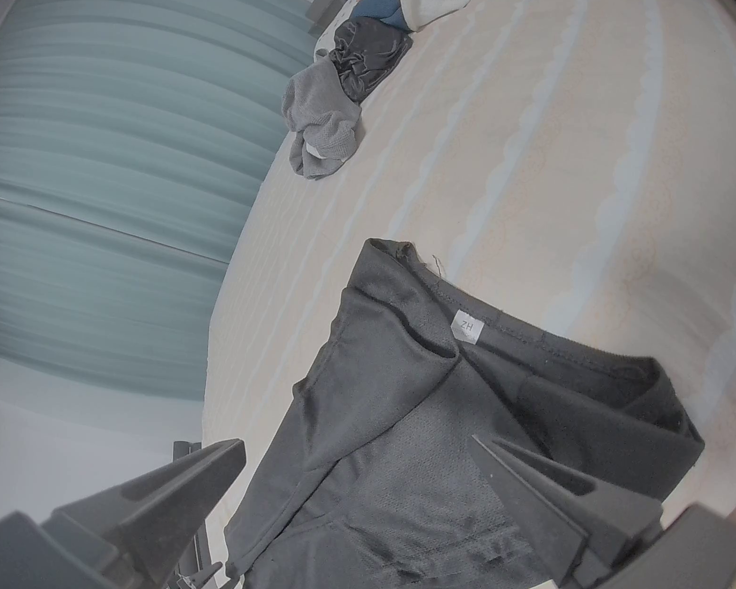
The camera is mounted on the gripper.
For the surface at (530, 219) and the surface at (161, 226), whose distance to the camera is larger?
surface at (161, 226)
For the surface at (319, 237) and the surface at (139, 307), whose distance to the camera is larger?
surface at (139, 307)
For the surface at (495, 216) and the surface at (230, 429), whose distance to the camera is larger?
surface at (230, 429)
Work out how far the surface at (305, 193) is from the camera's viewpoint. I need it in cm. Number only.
45.1
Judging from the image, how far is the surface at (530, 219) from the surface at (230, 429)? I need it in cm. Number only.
64.1
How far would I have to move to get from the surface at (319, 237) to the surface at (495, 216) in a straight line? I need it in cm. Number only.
24.3
